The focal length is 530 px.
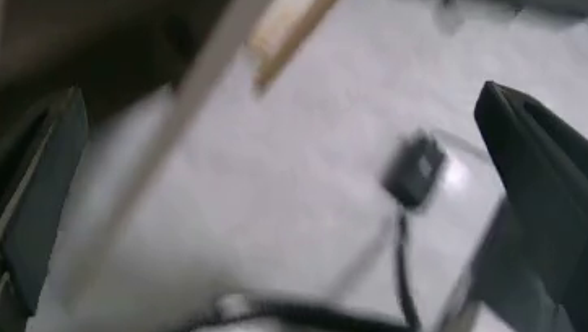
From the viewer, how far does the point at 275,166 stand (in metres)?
1.02

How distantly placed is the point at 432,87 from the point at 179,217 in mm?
847

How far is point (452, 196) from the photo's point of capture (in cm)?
129.0

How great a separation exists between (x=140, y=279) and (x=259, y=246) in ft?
0.73

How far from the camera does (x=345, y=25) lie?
133.4 cm

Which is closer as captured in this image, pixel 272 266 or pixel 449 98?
pixel 272 266

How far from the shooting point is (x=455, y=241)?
122.9 cm

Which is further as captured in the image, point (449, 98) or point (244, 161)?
point (449, 98)

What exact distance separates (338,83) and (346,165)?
20.9 cm

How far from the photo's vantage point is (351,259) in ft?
3.39

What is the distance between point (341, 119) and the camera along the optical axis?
118.0cm

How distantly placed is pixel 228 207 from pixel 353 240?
0.893ft

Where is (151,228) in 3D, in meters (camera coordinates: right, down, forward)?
(-0.224, 0.098, 0.824)

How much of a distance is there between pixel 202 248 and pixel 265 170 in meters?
0.21

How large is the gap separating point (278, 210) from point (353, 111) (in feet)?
1.14

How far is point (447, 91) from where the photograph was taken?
4.805ft

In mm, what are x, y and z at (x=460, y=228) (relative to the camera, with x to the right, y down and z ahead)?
(375, 140, 1259)

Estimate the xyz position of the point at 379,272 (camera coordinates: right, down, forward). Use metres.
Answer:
(0.161, 0.203, 1.058)

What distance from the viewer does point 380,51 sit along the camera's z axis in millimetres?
1370

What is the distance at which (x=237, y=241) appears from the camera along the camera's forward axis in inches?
35.70
